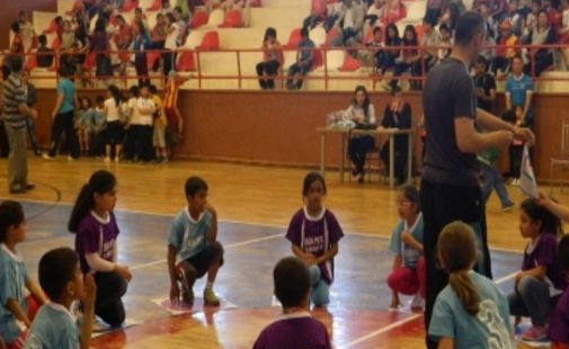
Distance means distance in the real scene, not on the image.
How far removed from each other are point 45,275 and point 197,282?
425 centimetres

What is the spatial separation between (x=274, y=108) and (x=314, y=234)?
12541 millimetres

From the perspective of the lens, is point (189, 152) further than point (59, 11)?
No

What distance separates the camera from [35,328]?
4771 millimetres

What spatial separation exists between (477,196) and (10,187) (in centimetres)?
1099

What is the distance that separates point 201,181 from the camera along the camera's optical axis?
8062 mm

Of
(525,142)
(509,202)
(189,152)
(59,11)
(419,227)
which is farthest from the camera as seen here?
(59,11)

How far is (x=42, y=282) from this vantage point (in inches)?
189

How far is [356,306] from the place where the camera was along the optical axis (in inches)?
314

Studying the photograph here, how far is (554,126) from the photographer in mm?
16803

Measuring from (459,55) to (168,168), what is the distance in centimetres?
1438

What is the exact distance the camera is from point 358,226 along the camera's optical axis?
12143 millimetres

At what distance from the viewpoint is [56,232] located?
1183cm

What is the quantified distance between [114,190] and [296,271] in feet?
9.15

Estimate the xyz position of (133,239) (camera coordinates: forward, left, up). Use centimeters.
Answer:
(1129, 152, -66)

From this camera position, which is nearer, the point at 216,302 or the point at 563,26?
the point at 216,302

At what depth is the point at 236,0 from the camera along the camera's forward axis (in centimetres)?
2589

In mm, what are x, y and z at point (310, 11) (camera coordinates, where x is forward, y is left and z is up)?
(24077, -563, 3518)

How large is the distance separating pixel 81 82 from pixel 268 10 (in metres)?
4.48

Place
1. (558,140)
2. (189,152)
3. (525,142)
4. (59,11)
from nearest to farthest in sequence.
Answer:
(525,142) < (558,140) < (189,152) < (59,11)

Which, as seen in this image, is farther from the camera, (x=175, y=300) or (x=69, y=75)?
(x=69, y=75)

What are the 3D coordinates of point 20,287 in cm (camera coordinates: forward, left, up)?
(595, 139, -60)

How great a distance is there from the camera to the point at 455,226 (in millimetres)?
4942
